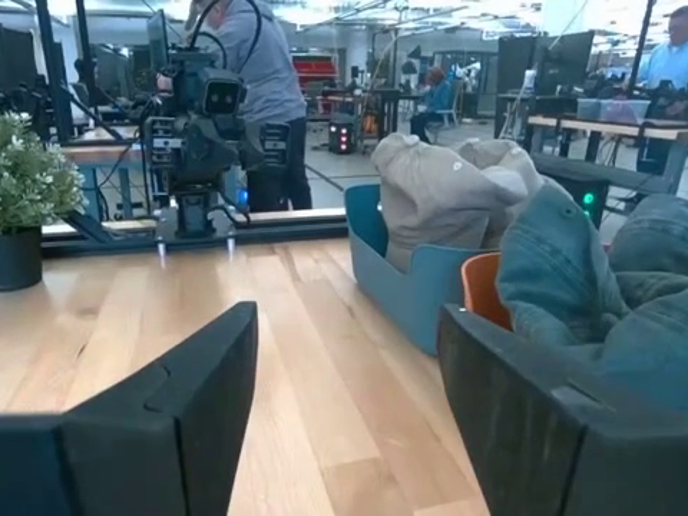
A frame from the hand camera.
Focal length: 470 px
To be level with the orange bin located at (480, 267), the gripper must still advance 24.6cm.
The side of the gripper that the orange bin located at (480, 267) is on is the right.
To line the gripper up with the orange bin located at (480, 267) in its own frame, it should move 12.7cm right and 8.1cm down.
